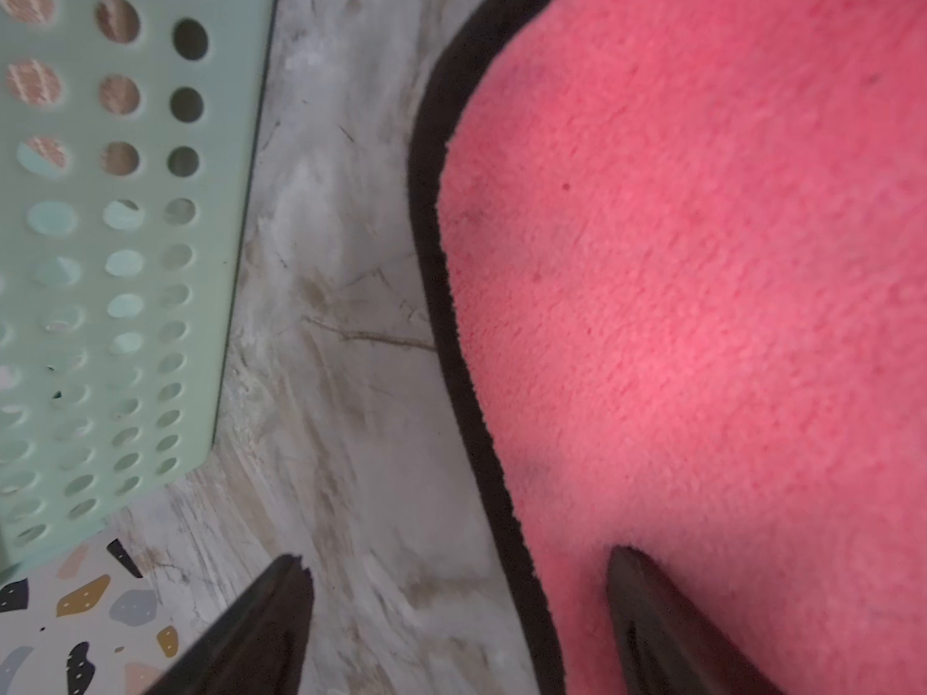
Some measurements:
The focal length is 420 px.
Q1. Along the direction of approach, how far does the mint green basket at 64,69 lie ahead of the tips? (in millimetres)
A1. 33 millimetres

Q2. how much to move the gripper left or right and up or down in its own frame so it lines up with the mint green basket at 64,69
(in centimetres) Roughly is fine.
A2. 8 centimetres left and 9 centimetres up

